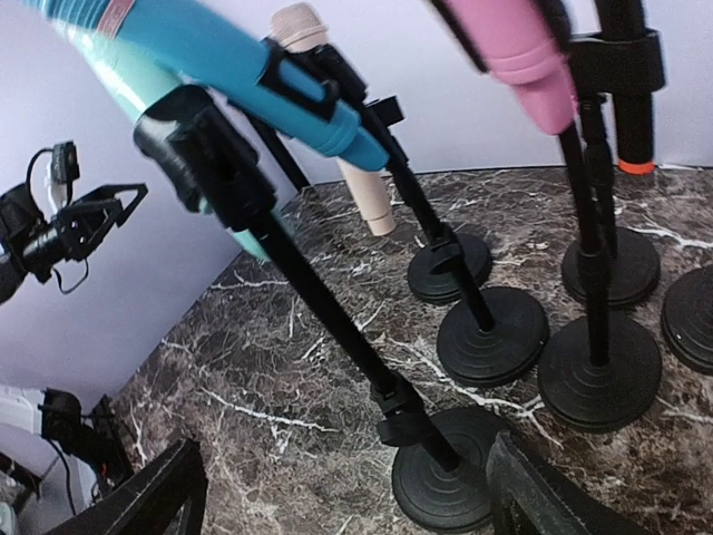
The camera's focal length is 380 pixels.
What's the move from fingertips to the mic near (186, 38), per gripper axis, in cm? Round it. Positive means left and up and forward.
7, 12, 10

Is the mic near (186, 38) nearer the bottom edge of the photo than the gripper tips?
no

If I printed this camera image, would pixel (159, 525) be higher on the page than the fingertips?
no

